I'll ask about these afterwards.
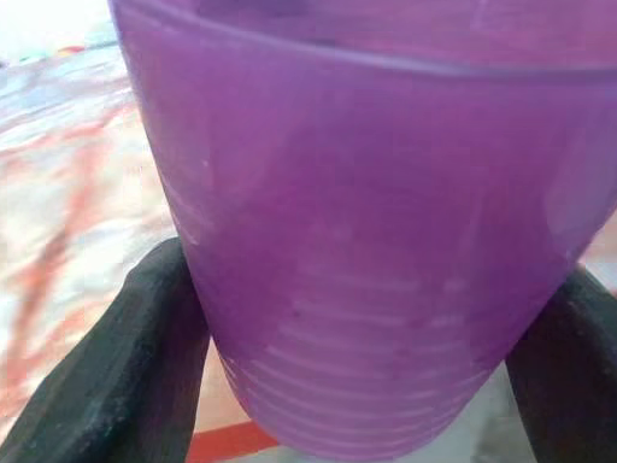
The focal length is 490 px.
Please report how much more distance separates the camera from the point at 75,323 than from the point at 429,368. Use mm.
169 mm.
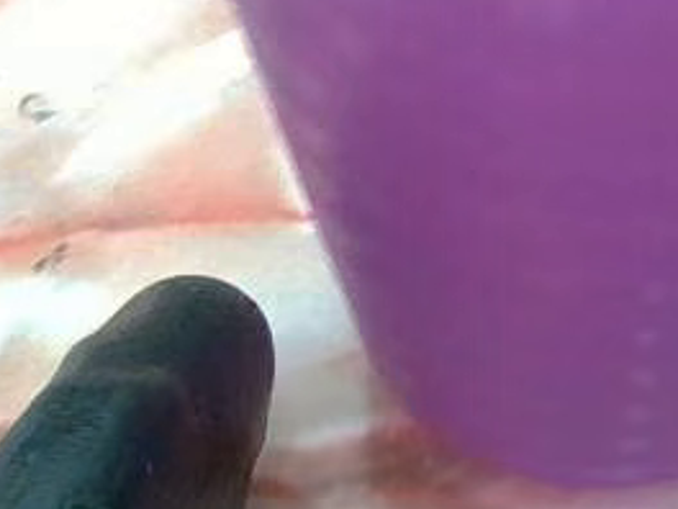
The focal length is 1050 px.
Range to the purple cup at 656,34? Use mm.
62 mm.
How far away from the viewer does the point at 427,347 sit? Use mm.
103 mm.
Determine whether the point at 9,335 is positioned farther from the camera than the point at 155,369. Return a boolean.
True
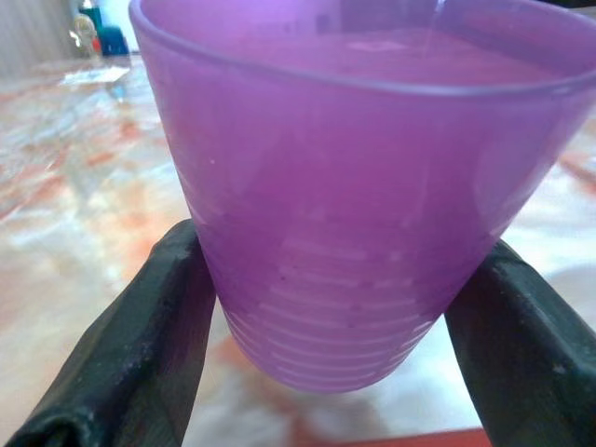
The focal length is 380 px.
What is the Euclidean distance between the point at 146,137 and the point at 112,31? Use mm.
664 mm.
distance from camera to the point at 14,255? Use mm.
221 mm.
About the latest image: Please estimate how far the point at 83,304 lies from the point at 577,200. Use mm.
296 mm.
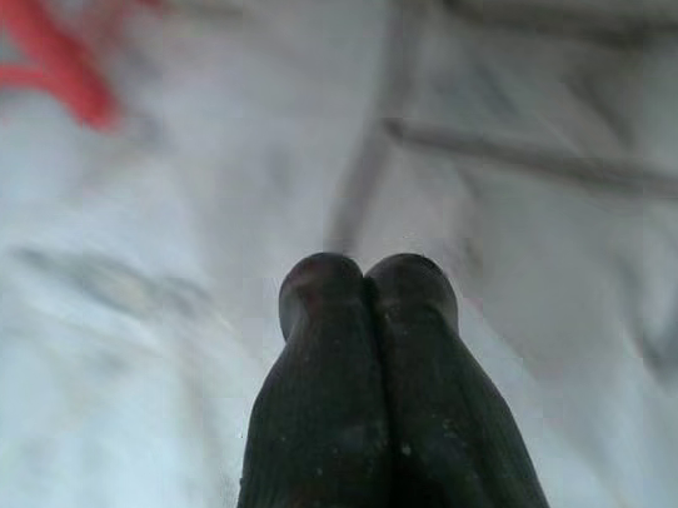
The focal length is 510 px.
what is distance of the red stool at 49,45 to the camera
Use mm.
754 mm.
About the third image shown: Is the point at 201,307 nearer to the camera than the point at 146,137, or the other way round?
The point at 201,307.
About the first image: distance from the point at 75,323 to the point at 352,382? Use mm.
207 mm.
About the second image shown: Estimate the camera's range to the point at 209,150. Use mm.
160 mm.
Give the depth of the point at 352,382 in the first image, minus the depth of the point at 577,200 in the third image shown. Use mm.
-171 mm.
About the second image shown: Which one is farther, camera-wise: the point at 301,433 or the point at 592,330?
The point at 301,433.
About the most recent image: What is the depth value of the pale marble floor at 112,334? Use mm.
750 mm.
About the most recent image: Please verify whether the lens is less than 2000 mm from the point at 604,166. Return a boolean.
True
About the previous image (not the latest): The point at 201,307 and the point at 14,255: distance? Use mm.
208 mm.
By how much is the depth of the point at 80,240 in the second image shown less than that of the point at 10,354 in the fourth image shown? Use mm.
609 mm.
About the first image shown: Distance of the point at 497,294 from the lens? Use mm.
60 mm.
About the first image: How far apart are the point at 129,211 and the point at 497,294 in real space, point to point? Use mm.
289 mm.
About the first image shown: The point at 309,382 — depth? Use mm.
73 mm.
